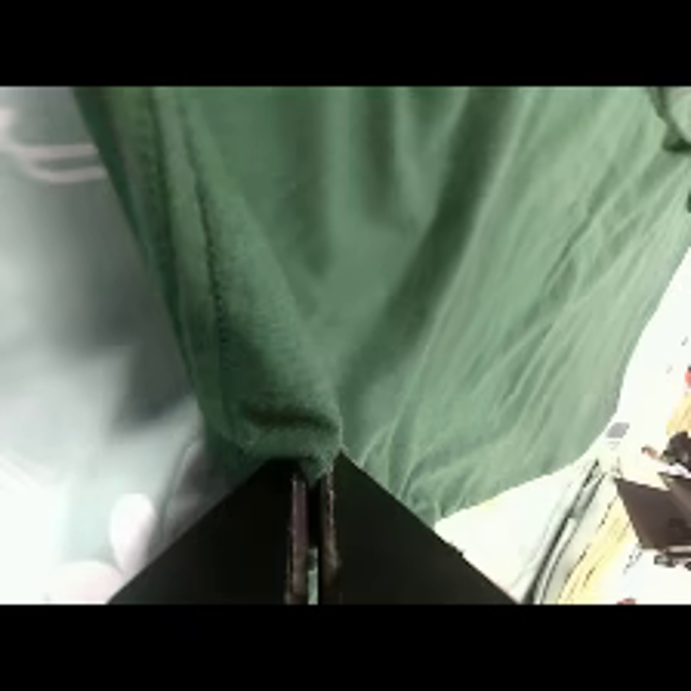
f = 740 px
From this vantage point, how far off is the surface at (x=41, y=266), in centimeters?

13.5 cm.

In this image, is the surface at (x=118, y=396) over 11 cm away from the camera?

Yep.

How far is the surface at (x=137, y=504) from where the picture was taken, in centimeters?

18.5 cm.

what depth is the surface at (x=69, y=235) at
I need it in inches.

5.4 in.

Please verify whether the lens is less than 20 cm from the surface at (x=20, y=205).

Yep.

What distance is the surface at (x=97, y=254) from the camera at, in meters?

0.143 m.

